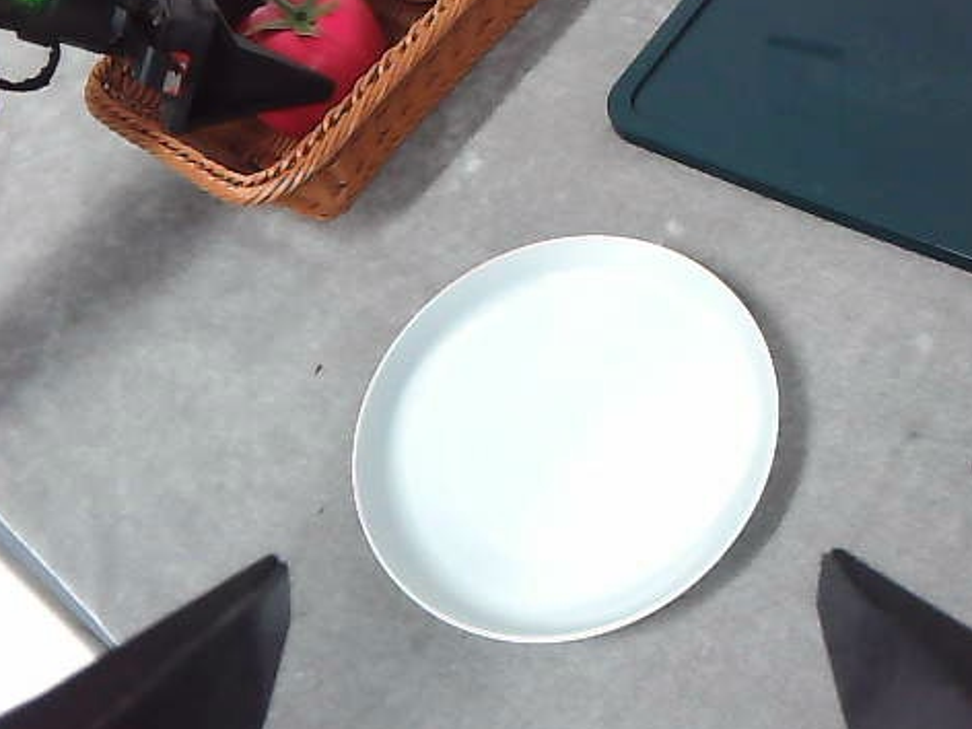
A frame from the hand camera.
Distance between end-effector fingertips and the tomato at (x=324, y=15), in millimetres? 430 millimetres
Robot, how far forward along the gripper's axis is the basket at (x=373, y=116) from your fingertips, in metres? 0.384 metres
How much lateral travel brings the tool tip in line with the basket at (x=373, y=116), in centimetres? left: 9.2 centimetres
